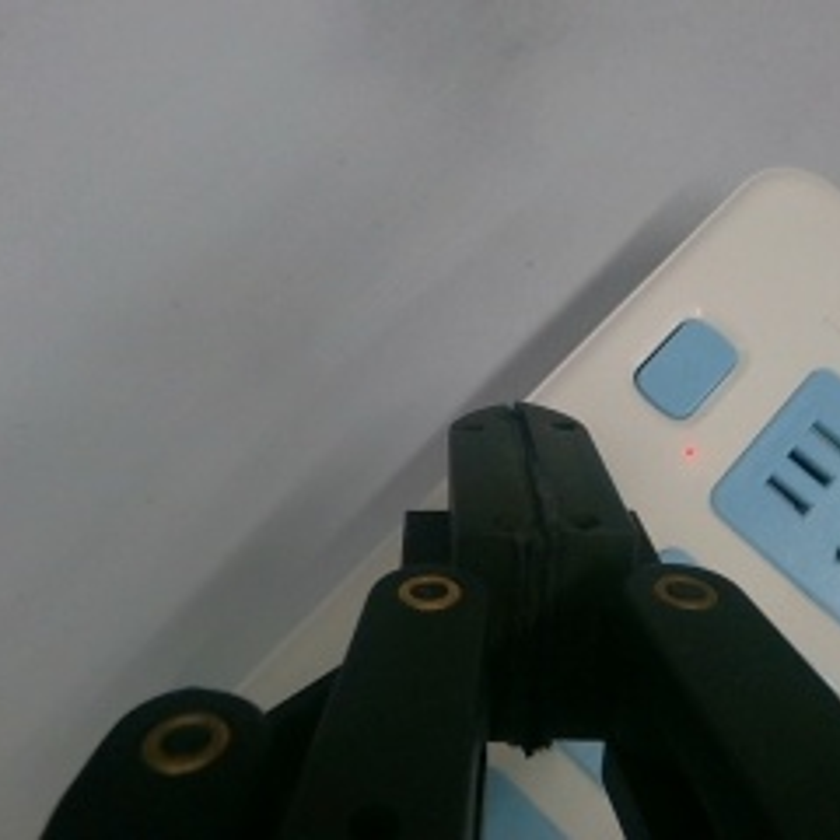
(1) Compared with the blue switch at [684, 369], which side is the power strip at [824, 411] on in the image, left or right? Answer in JSON.
Solution: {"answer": "right"}
(2) Is the blue switch too wide for fingers limited to a 3 cm opening? Answer in JSON.
Solution: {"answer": false}
